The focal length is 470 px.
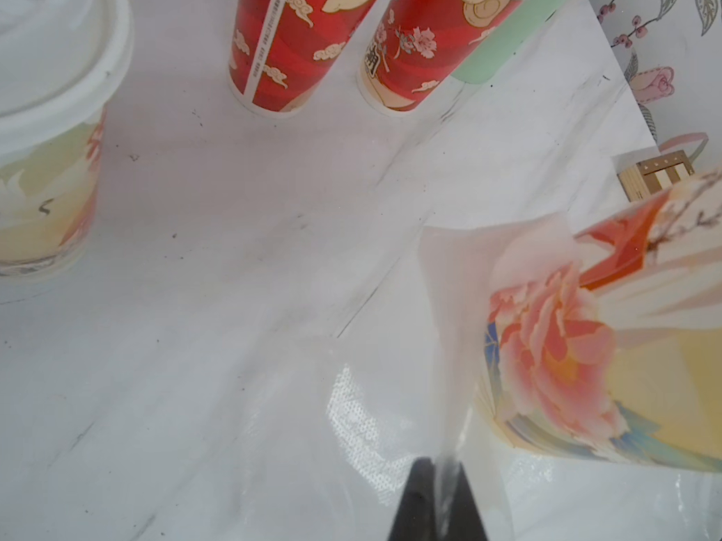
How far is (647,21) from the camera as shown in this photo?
2.000 feet

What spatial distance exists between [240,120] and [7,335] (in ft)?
0.567

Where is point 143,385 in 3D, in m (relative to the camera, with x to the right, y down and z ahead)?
(-0.112, 0.055, 0.280)

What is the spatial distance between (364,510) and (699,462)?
0.783 feet

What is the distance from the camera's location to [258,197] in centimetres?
33.3

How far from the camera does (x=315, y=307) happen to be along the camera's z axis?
0.327 m

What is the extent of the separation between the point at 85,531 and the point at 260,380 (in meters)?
0.097

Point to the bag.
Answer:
[457,276]

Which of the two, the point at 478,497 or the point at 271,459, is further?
the point at 478,497

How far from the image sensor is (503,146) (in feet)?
1.459

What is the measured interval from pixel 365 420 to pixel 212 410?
0.305ft

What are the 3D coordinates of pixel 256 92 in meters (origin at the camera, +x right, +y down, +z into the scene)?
(-0.069, -0.115, 0.327)

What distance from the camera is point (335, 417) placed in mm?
313

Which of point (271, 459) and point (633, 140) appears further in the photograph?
point (633, 140)

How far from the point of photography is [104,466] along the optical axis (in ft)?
0.871

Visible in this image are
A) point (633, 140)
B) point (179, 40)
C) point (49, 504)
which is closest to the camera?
point (49, 504)

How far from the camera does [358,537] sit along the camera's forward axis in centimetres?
30.0

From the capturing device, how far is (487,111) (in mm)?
449
